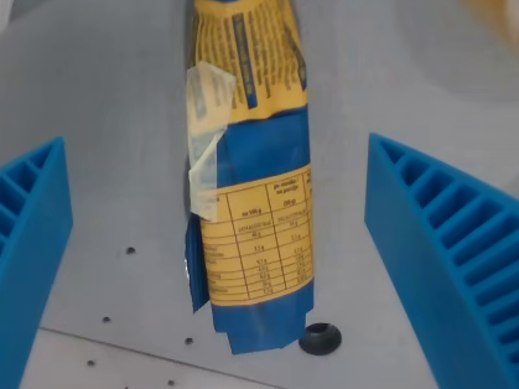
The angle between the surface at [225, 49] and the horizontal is 19°.
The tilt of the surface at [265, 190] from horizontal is 9°.
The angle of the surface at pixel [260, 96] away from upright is 63°.
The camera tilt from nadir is 30°.
